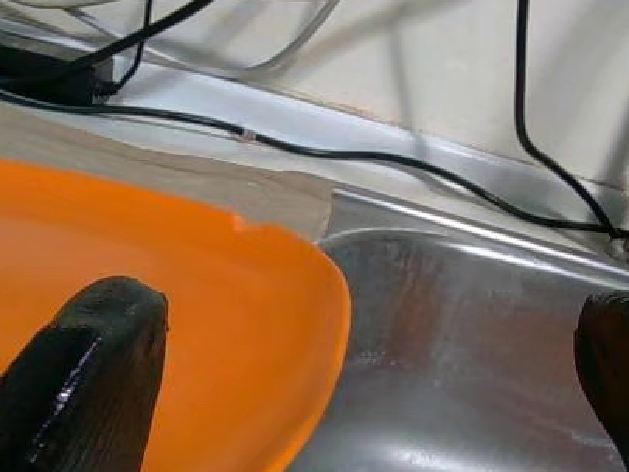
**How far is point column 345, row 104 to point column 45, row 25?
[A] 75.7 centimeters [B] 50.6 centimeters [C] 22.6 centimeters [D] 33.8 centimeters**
C

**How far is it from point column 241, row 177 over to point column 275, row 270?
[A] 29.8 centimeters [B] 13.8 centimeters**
B

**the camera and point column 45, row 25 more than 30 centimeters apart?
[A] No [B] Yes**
B

